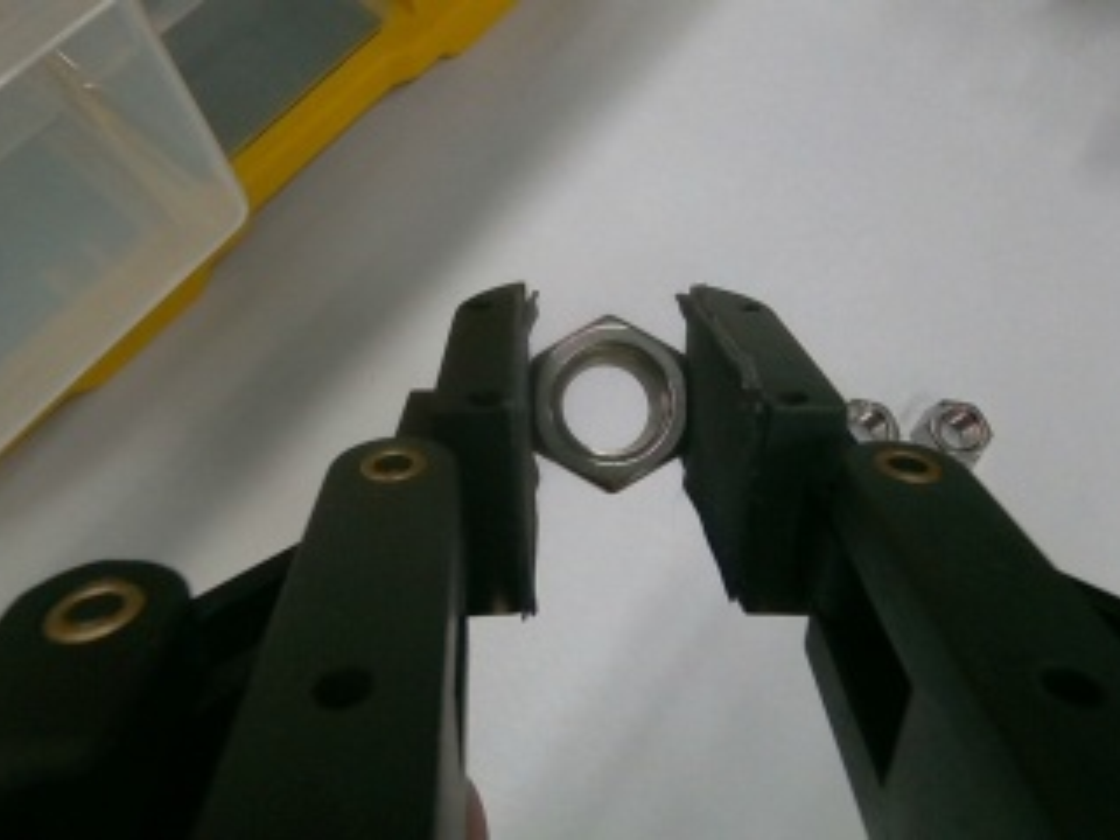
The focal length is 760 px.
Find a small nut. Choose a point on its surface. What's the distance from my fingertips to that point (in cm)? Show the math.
Where the fingertips would meet: at (596, 387), depth ≈ 10.8 cm
Small nut: at (953, 428), depth ≈ 25.8 cm
Ahead = object depth − fingertip depth = 25.8 − 10.8 = 15.0 cm
Right of the fingertips ≈ 12.9 cm
Down from the fingertips ≈ 0.8 cm
Total distance = √(ahead² + right² + down²) = √(15.0² + 12.9² + 0.8²) = 19.8 cm
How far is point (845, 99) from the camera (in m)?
0.317
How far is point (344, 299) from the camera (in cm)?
28.0
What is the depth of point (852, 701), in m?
0.078
